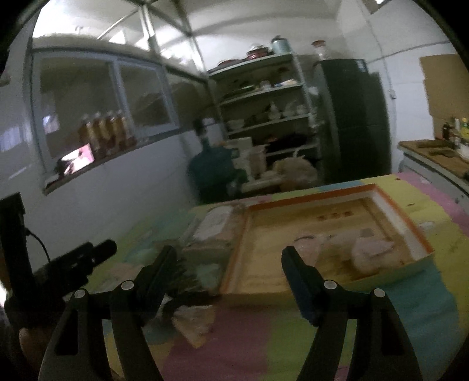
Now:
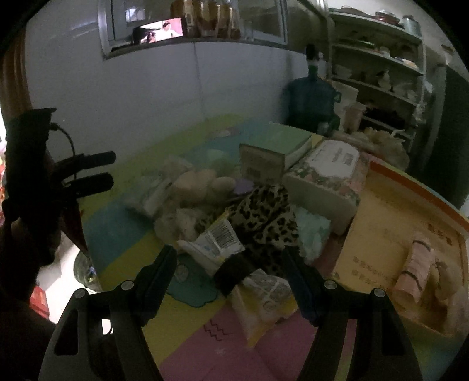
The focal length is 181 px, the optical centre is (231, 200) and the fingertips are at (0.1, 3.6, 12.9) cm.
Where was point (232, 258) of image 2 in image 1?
[166, 305]
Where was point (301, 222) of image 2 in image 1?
[199, 272]
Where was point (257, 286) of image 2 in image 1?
[183, 313]
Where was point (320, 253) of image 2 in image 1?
[216, 283]
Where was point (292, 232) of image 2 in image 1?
[193, 280]
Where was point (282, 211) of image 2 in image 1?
[183, 271]
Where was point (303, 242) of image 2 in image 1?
[202, 283]
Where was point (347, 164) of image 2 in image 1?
[220, 224]
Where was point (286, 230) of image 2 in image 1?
[189, 281]
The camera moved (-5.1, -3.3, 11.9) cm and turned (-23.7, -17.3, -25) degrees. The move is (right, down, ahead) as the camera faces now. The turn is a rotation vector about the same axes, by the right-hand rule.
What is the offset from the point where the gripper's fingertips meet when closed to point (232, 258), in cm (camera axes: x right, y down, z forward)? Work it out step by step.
Match in image 1: (166, 305)
Lens distortion: too large to triangulate
Depth ≈ 13.4 cm
Right of the camera ≈ 0.1 cm
Down from the camera ≈ 4.5 cm
Offset = (right, down, depth) - fingertips = (0.1, 4.5, 13.4) - (0.1, 3.6, 12.9) = (0.0, 0.9, 0.5) cm
Between the fingers? yes
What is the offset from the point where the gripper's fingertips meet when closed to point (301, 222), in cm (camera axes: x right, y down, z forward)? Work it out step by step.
Match in image 1: (199, 272)
Lens distortion: too large to triangulate
Depth ≈ 16.1 cm
Right of the camera ≈ 6.6 cm
Down from the camera ≈ 2.1 cm
Offset = (right, down, depth) - fingertips = (6.6, 2.1, 16.1) - (0.1, 3.6, 12.9) = (6.5, -1.5, 3.2) cm
Between the fingers? no
